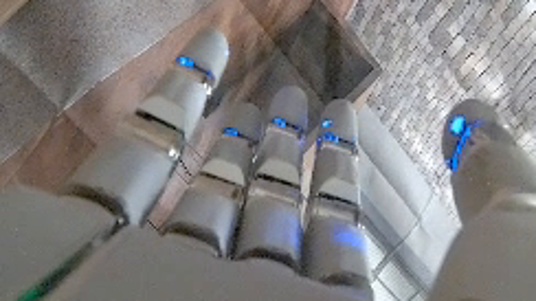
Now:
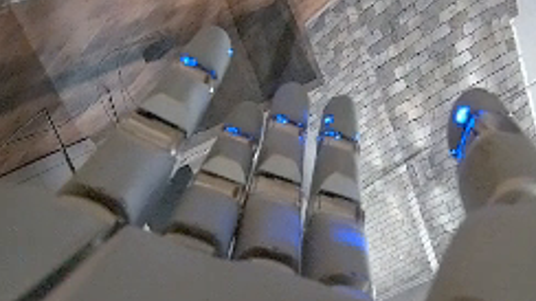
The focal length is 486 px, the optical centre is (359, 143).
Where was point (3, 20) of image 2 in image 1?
[63, 129]
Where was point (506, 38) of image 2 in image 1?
out of view
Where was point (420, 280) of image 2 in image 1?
hidden
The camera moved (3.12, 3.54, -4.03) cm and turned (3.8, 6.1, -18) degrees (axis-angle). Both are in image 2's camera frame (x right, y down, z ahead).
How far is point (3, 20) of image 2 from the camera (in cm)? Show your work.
Same point in image 1: (63, 129)
Lens distortion: small, but non-square pixels can throw off triangulation
Depth ~ 50.6 cm
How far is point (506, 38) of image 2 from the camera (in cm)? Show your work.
Same point in image 1: out of view, so can't triangulate
Depth ~ 83.6 cm
